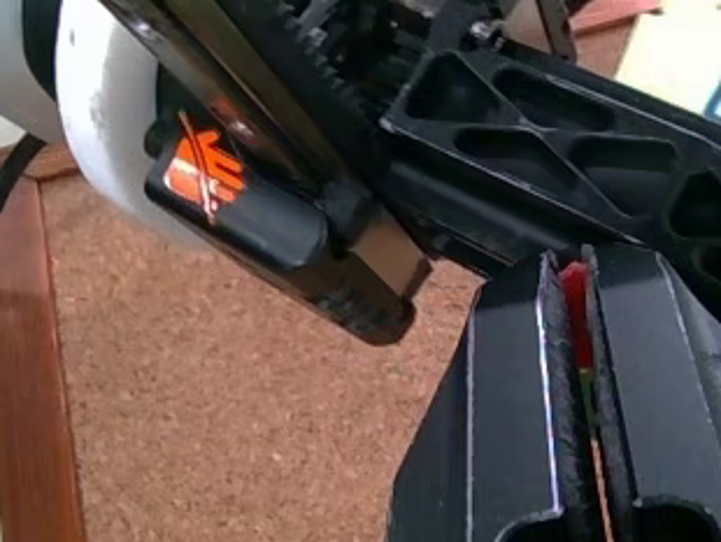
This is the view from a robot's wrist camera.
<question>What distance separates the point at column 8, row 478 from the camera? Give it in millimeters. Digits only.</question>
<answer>241</answer>
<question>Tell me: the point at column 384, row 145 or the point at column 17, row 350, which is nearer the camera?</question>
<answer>point at column 384, row 145</answer>
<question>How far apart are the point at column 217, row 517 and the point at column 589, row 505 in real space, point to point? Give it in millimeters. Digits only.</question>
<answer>176</answer>
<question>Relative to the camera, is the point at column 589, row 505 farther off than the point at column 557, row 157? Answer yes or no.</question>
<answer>no</answer>
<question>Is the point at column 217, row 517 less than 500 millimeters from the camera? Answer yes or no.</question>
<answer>yes</answer>
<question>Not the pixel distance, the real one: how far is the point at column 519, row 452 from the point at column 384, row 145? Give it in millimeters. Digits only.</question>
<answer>57</answer>
